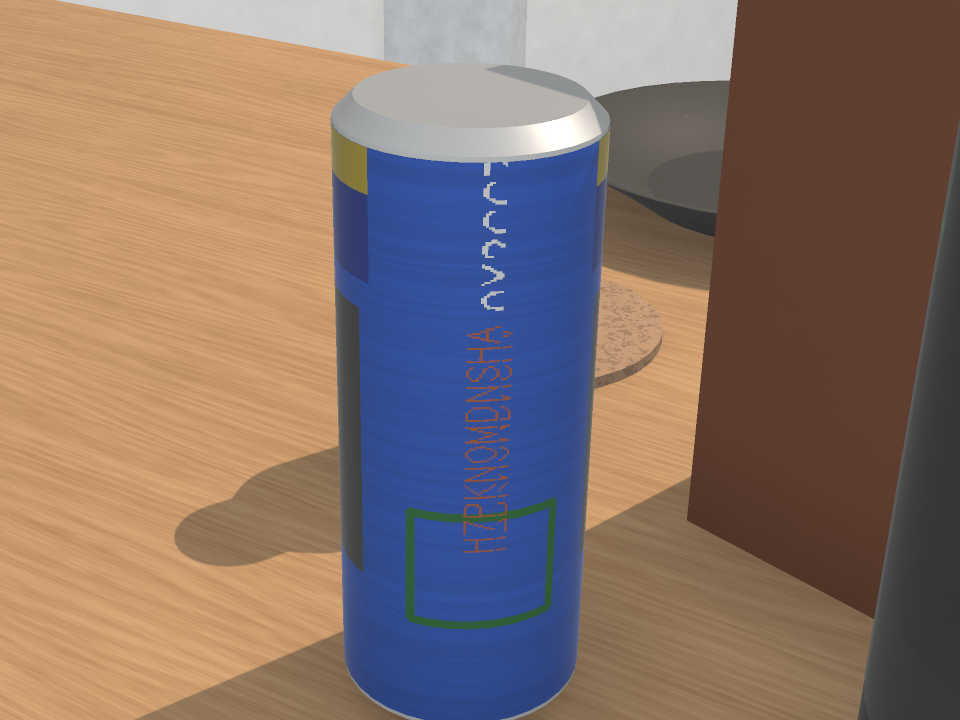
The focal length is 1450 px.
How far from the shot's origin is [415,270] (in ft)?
0.864

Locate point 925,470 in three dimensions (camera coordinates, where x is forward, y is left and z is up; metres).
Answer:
(0.229, -0.070, -0.017)

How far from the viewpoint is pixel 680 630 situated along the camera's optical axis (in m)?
0.346

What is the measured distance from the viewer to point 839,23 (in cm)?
31.1

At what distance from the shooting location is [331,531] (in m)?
0.382

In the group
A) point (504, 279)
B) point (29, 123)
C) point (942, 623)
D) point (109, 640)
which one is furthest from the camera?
point (29, 123)

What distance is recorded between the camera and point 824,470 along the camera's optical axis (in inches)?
13.78

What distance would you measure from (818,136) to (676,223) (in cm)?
26.6

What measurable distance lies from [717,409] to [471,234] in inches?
5.23

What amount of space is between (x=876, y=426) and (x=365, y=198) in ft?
0.461

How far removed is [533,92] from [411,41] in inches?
109.37

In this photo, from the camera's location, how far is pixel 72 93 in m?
0.748

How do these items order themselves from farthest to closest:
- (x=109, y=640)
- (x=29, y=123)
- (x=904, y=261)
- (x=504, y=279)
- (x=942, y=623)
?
1. (x=29, y=123)
2. (x=109, y=640)
3. (x=904, y=261)
4. (x=504, y=279)
5. (x=942, y=623)

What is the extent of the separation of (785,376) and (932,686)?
12.8 centimetres

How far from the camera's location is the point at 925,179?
12.08 inches

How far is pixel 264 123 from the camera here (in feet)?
2.324

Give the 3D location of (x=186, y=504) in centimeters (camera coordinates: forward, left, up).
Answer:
(39.2, 7.9, -3.9)

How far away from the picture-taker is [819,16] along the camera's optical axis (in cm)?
31.5

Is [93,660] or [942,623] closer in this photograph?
[942,623]

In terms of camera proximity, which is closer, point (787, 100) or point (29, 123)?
point (787, 100)

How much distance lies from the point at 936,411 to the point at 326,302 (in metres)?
0.319

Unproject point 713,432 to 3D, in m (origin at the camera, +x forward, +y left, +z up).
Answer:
(0.374, -0.060, -0.019)
